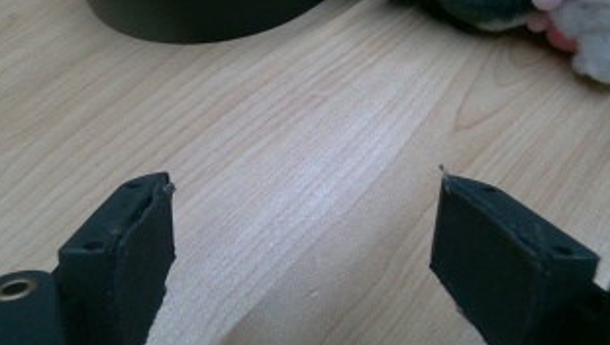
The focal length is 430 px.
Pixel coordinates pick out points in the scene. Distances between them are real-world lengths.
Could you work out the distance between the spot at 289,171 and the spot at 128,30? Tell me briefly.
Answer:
Estimated: 116 mm.
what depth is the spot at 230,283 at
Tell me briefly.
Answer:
Roughly 130 mm.
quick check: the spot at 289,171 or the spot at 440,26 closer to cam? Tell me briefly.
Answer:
That would be the spot at 289,171.
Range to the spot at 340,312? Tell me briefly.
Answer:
Somewhere near 125 mm.
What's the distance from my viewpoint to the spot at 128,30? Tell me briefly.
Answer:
202 mm.
